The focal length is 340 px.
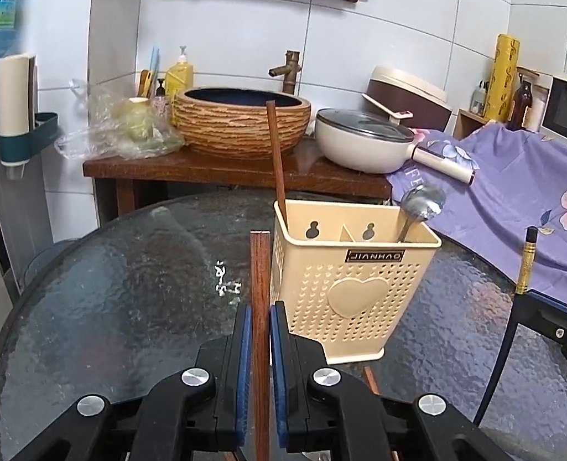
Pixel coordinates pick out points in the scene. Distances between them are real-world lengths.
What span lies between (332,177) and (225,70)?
0.593 metres

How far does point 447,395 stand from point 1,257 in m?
0.912

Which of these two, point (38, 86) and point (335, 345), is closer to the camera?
point (335, 345)

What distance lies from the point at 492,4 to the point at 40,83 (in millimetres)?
1682

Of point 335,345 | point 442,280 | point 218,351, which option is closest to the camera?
point 218,351

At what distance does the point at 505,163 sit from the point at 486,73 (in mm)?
539

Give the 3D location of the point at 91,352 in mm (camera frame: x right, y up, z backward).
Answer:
(-199, -130, -299)

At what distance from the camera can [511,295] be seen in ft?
1.614

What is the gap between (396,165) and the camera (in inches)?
34.13

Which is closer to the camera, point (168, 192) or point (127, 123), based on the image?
point (127, 123)

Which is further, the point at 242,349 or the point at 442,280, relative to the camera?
the point at 442,280

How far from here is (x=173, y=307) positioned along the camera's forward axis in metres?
0.383

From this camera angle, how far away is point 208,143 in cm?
81.5

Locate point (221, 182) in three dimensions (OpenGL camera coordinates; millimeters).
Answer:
(-148, 116, -800)

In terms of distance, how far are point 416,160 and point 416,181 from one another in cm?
5.6

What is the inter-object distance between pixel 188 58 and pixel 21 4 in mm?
622

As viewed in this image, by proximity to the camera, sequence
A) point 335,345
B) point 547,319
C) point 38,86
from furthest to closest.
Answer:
1. point 38,86
2. point 335,345
3. point 547,319

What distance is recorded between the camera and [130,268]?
1.411 feet

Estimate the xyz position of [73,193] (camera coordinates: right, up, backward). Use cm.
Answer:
(-59.4, 10.2, -82.9)

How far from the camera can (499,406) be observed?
29.7 centimetres

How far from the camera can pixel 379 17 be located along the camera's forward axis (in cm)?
103.9

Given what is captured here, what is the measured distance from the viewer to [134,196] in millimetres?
816

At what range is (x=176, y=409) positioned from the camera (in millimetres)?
64
